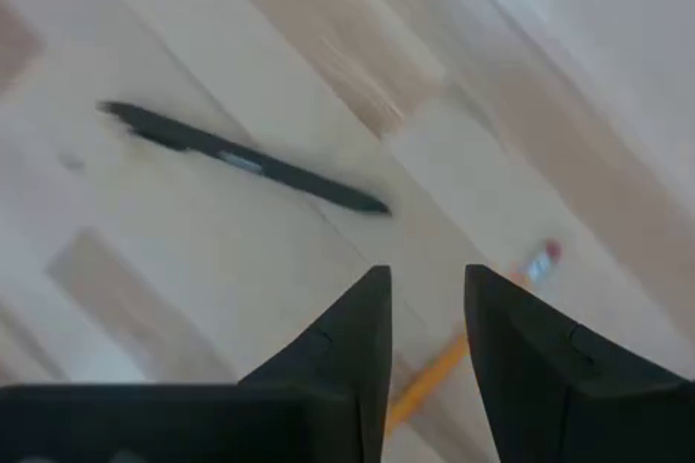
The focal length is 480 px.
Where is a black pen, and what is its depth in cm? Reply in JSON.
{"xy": [153, 128], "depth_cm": 22.7}
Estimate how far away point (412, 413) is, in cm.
23.8
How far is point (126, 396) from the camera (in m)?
0.035
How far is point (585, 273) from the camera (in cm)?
21.9
